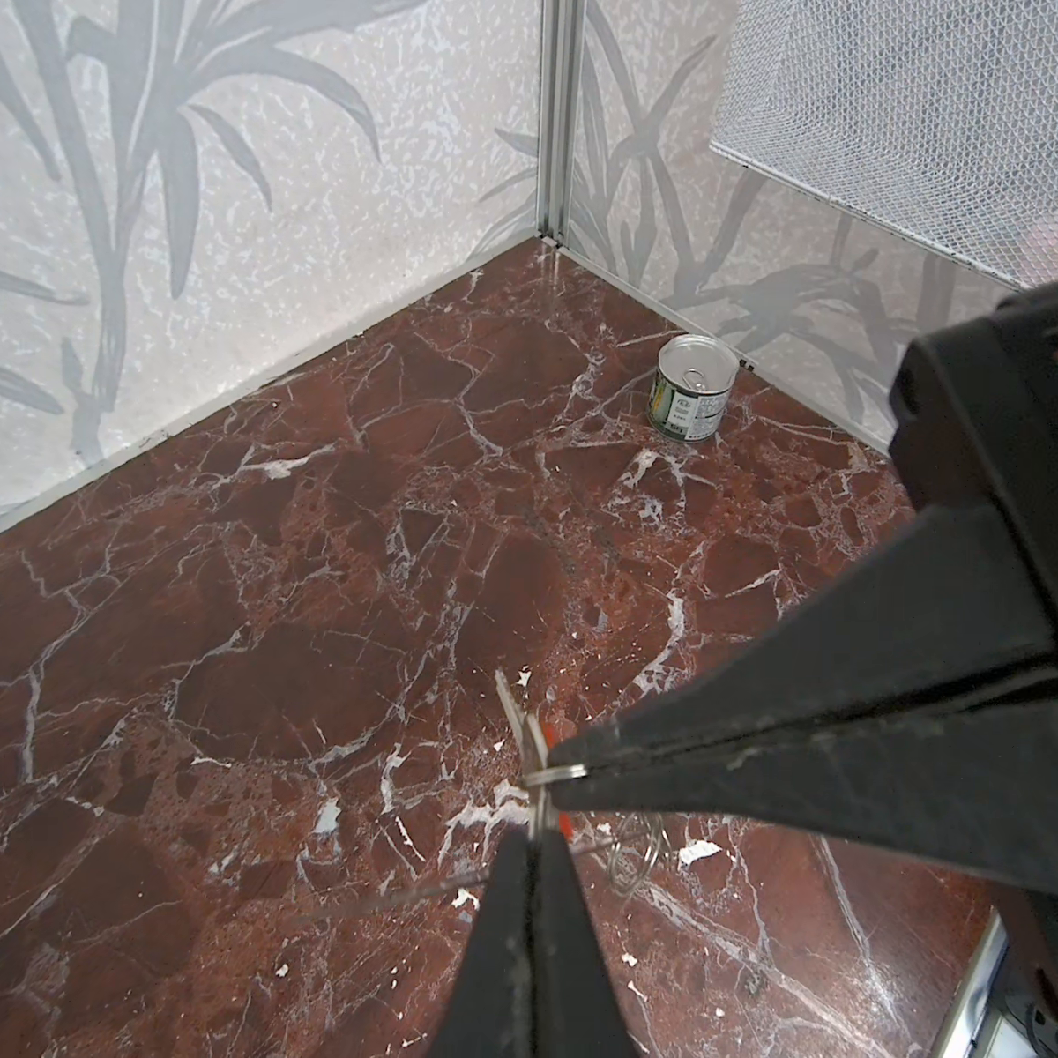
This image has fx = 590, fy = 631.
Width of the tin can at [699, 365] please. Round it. 3 inches
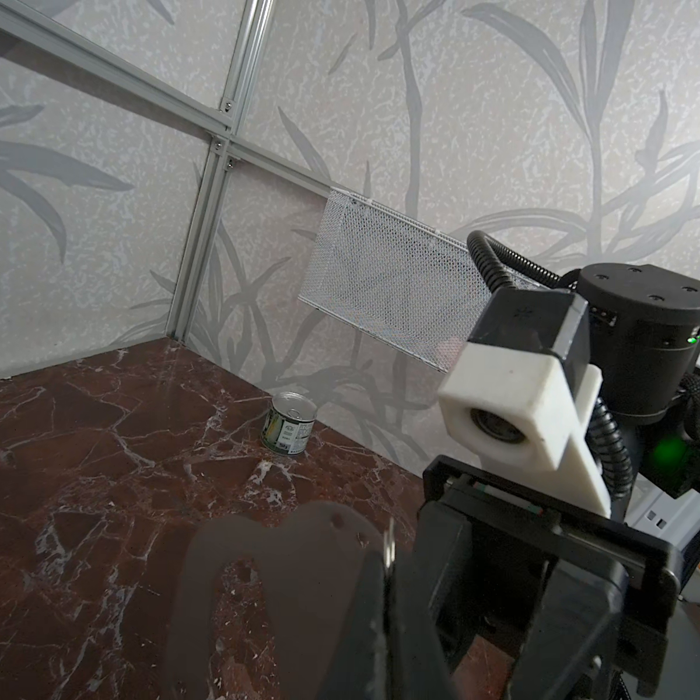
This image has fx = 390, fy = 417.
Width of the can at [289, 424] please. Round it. 3 inches
